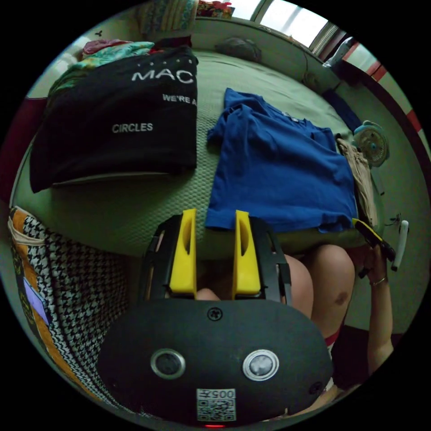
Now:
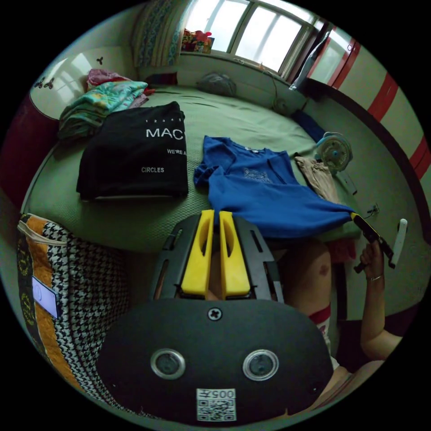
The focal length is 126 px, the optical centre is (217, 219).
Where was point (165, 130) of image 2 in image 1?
[165, 71]
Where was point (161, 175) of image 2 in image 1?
[148, 136]
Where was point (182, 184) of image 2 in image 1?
[186, 153]
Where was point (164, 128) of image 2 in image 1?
[162, 69]
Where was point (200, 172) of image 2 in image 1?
[217, 134]
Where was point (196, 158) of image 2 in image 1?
[212, 114]
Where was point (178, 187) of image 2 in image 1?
[179, 158]
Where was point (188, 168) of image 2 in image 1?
[199, 128]
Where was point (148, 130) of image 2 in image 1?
[137, 74]
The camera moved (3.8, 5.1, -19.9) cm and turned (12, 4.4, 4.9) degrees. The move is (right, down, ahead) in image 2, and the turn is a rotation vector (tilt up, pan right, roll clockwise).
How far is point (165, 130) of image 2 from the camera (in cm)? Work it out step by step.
In image 1: (165, 71)
Lens distortion: too large to triangulate
Depth by eye ≈ 42.0 cm
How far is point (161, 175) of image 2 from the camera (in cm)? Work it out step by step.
In image 1: (148, 136)
Lens distortion: too large to triangulate
Depth by eye ≈ 40.7 cm
